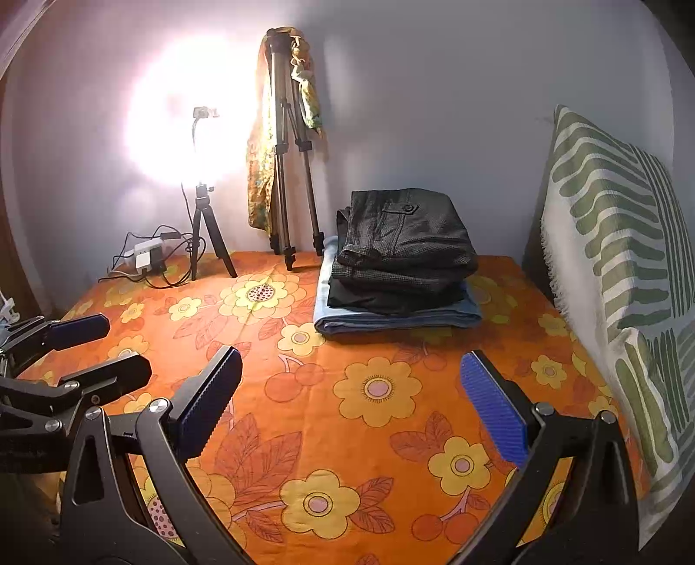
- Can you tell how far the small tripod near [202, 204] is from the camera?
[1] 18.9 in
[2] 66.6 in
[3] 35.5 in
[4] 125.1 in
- [1] 18.9 in
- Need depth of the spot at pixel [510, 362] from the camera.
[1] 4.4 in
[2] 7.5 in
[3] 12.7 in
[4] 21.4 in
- [3] 12.7 in
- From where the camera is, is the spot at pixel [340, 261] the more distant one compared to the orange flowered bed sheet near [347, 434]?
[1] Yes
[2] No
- [1] Yes
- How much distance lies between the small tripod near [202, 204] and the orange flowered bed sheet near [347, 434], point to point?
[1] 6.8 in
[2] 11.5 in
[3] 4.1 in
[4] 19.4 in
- [4] 19.4 in
